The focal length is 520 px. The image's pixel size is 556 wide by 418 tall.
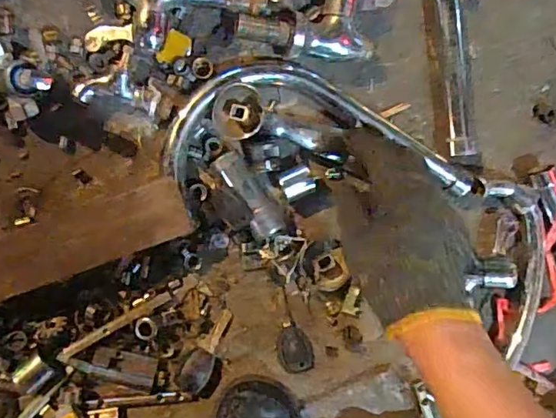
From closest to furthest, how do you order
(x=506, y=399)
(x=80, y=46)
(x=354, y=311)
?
(x=506, y=399), (x=80, y=46), (x=354, y=311)

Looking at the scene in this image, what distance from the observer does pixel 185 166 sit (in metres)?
0.45

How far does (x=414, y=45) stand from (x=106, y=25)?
28.5 cm

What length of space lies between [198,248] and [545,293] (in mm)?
341

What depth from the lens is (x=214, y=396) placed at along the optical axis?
1.504 feet

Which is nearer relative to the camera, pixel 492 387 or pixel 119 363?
pixel 492 387

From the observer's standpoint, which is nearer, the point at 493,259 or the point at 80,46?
the point at 80,46

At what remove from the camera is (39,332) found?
0.43 meters

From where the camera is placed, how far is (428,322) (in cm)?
35.3

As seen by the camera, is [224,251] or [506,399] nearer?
[506,399]

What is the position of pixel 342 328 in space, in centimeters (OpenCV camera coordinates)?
(5.9, 11.0, 48.3)

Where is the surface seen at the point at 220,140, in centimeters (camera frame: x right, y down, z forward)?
(-5.2, -6.1, 45.7)

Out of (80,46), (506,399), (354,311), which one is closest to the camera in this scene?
(506,399)

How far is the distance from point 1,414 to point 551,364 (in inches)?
20.02

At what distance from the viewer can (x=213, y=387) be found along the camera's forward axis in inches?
18.07

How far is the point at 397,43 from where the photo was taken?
0.50m

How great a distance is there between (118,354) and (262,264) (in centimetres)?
14.9

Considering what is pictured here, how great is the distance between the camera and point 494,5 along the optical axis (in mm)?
505

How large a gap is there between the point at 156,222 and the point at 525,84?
379mm

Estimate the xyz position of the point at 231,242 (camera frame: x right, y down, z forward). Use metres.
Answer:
(-0.043, 0.031, 0.473)

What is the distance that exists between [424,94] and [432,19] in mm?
68

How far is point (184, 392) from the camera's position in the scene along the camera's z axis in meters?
0.45

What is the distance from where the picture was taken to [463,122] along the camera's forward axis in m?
0.48
